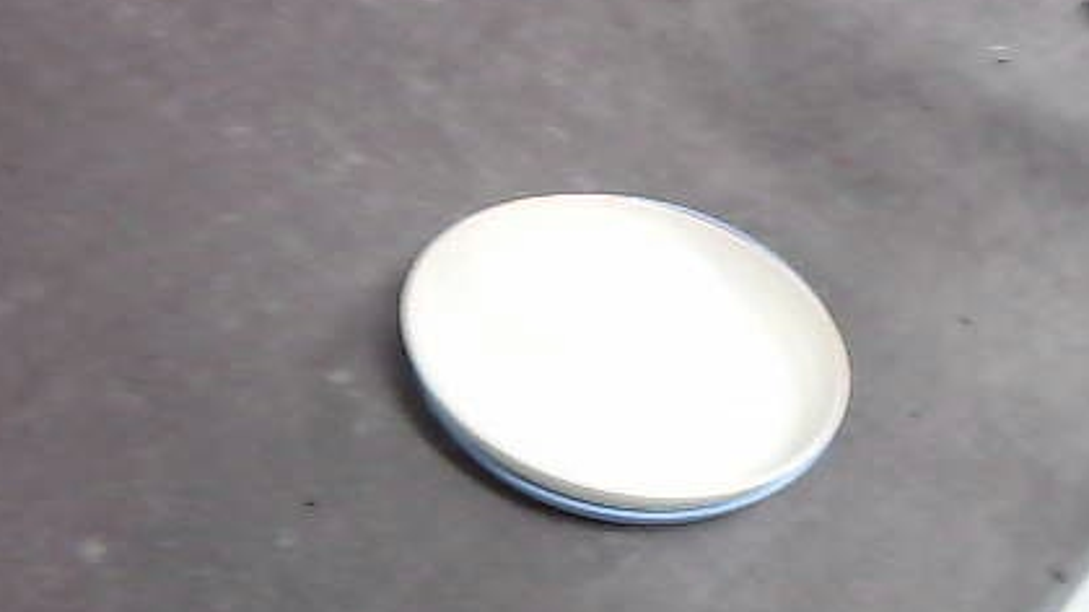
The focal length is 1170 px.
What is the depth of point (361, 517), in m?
0.484
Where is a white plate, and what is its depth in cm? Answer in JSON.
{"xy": [615, 343], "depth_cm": 56.4}
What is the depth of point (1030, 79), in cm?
79.7
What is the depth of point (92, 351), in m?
0.508
